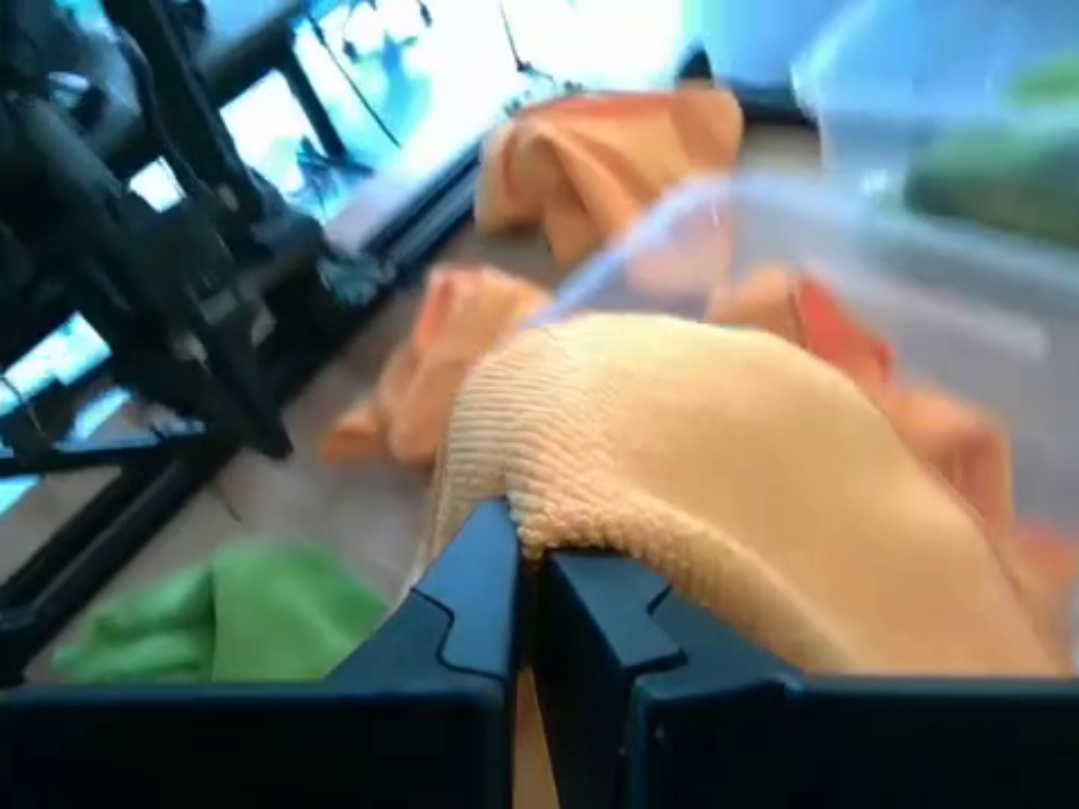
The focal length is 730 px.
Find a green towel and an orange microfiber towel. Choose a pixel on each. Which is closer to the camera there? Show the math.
Green towel: at (257, 619), depth ≈ 45.7 cm
Orange microfiber towel: at (592, 153), depth ≈ 58.4 cm
Compare the depths: 45.7 < 58.4
Closer: green towel
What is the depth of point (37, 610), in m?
0.565
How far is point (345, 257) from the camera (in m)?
0.677
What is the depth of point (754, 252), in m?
0.390
